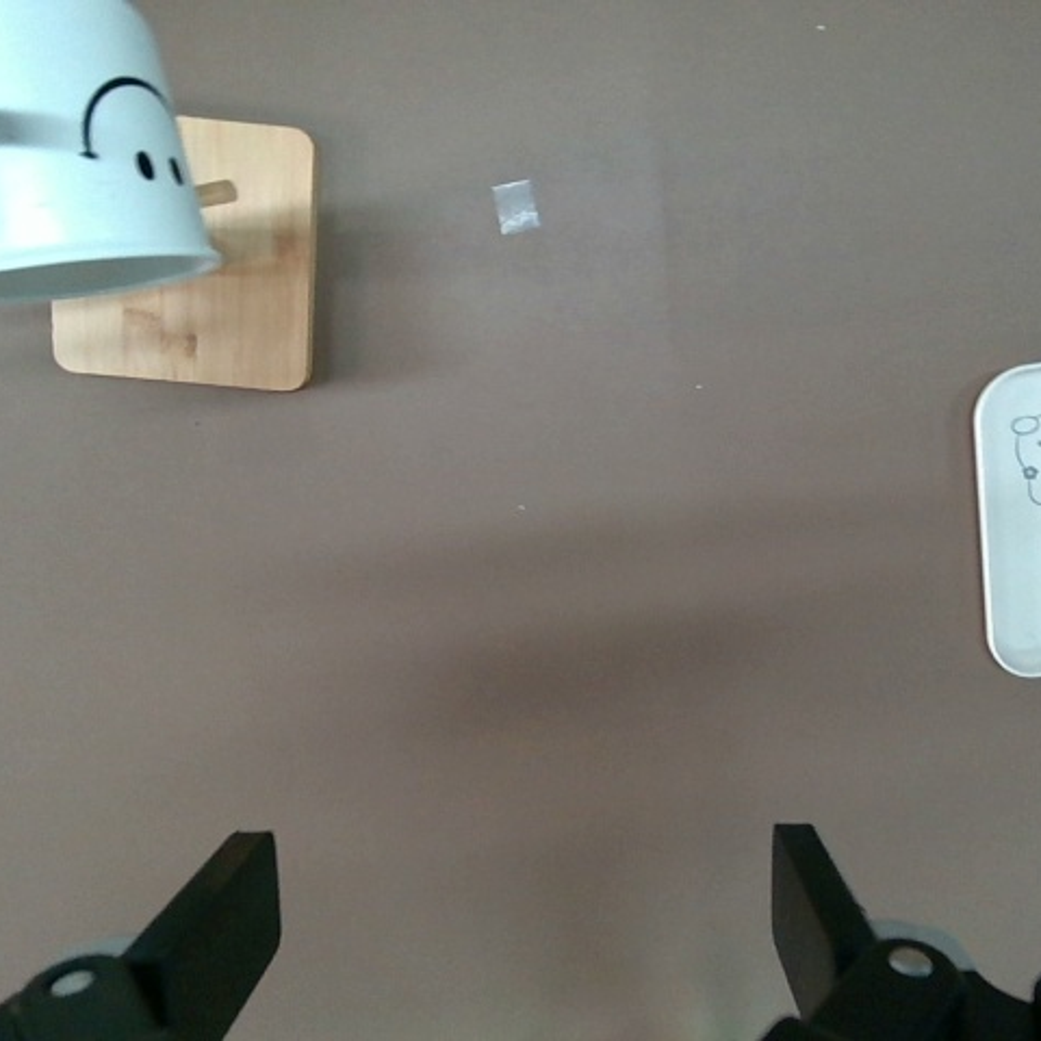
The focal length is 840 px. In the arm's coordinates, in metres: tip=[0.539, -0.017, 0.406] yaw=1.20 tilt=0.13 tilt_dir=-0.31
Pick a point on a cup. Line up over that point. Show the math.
Cup: at (48, 152)
Spot straight below the gripper: (563, 491)
Error right in the image ≈ -0.149 m
Error up in the image ≈ 0.157 m
Image right, in the arm's axes = (cos(yaw), sin(yaw)) = (cos(1.20), sin(1.20)) = (0.362, 0.932)
Image up, in the arm's axes = (-sin(yaw), cos(yaw)) = (-0.932, 0.362)
Move = error right × image right + error up × image up = -0.149 × (0.362, 0.932) + 0.157 × (-0.932, 0.362) = (-0.200, -0.082) m
Target = tip + move = (0.539, -0.017) + (-0.200, -0.082) = (0.339, -0.099) m
Distance to move = √((-0.200)² + (-0.082)²) = 0.216 m
Lined up already (within 0.02 m)? 0.216 ≥ 0.02, so no
